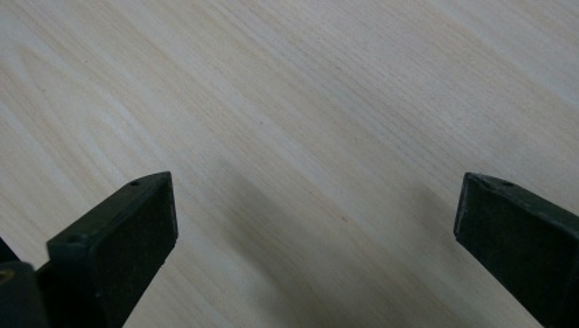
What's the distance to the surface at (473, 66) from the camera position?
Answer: 105mm
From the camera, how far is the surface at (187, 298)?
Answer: 115mm
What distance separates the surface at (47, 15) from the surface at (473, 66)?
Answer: 177mm
